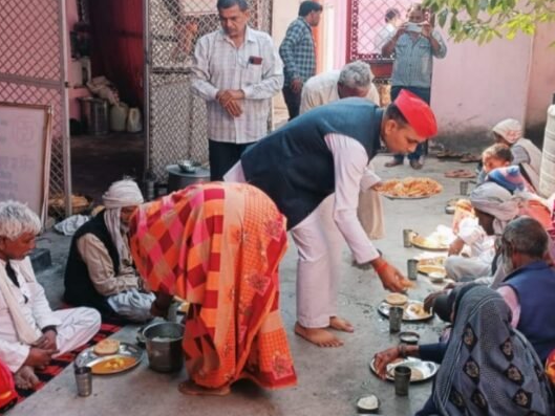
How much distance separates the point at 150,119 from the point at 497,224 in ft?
13.9

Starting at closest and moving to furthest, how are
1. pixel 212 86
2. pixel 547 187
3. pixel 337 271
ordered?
pixel 337 271
pixel 212 86
pixel 547 187

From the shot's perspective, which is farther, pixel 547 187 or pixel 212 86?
pixel 547 187

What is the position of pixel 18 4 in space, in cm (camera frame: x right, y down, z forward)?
(-260, -204, 720)

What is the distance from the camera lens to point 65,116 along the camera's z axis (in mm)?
6382

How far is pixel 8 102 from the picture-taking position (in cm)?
642

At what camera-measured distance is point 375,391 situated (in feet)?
13.0

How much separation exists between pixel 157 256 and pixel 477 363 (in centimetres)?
168

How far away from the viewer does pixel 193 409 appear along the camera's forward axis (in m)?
3.77

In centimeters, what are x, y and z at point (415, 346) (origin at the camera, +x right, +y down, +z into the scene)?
(73, 73, 375)

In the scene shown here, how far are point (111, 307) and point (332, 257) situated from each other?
1523mm

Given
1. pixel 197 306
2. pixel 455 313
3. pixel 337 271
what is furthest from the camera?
pixel 337 271

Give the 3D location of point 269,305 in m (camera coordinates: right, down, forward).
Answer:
(-0.04, 0.51, 3.69)

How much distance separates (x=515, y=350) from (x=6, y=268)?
2700 millimetres

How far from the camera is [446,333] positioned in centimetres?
398

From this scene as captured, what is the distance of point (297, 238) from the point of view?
4.42 metres

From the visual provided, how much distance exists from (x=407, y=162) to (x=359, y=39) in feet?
10.6

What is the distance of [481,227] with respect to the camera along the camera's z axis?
212 inches

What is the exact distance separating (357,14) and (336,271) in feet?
27.5

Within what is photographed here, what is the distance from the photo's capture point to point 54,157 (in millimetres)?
6961

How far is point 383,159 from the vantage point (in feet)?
33.2

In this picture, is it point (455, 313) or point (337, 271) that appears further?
point (337, 271)

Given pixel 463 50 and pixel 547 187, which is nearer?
pixel 547 187
